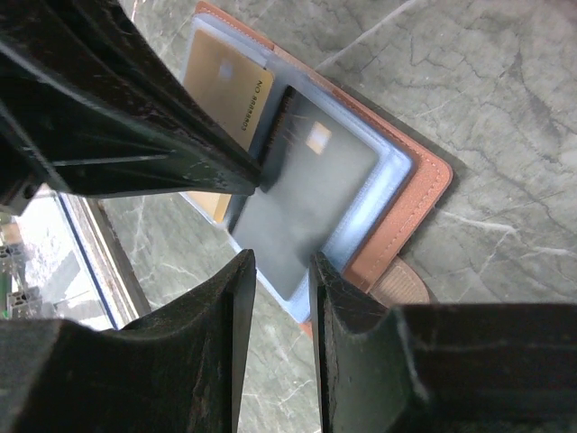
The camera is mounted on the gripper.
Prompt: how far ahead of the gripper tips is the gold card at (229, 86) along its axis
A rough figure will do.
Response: Roughly 3in.

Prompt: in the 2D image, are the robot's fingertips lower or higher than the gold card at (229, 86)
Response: Lower.

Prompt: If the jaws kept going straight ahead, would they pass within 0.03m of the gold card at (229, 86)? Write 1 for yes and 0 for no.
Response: 0

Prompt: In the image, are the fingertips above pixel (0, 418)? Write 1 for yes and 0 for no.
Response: 1.

